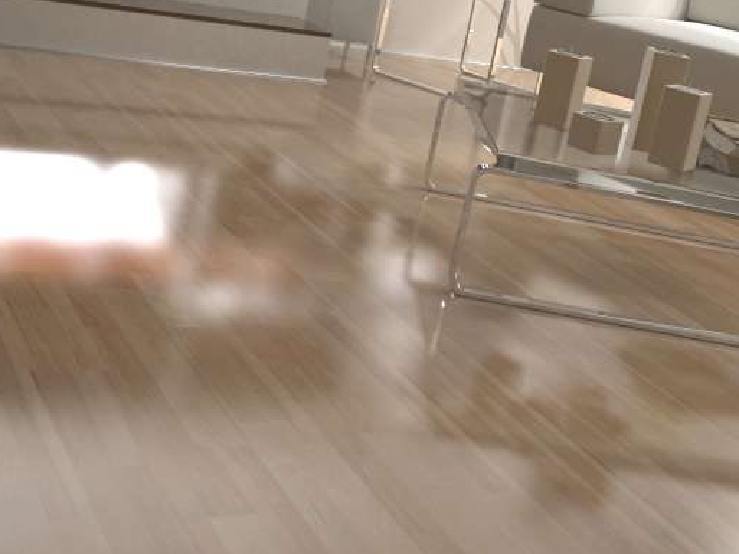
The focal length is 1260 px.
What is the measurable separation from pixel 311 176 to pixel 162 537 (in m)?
1.48

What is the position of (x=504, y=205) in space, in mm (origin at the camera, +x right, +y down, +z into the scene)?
(293, -156, 2738)

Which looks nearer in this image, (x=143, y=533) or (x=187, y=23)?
(x=143, y=533)

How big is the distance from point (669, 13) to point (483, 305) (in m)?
2.03

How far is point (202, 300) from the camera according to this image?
72.4 inches

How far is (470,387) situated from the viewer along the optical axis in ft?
5.67

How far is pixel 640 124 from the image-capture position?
2.24m

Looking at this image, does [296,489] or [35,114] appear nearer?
[296,489]

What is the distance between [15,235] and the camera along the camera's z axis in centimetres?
194

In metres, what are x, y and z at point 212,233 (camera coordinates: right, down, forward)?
(-0.26, -0.07, 2.14)

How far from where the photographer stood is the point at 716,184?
6.87 feet

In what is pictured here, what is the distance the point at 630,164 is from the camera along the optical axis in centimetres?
211

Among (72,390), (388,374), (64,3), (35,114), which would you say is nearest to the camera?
(72,390)

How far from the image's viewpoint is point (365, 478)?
1426 mm

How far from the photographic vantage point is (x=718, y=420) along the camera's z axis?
179 cm

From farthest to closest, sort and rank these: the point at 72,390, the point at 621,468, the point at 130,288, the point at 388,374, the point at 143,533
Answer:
the point at 130,288 > the point at 388,374 > the point at 621,468 > the point at 72,390 > the point at 143,533

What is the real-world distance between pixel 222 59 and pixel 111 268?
5.97 ft

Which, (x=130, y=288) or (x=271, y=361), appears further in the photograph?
(x=130, y=288)

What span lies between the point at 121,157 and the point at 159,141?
0.63 ft

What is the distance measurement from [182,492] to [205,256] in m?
0.74

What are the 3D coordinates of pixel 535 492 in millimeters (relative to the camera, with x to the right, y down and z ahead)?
(187, 239, 1475)

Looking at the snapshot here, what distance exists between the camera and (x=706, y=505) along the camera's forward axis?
5.02ft

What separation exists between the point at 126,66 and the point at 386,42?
1499mm
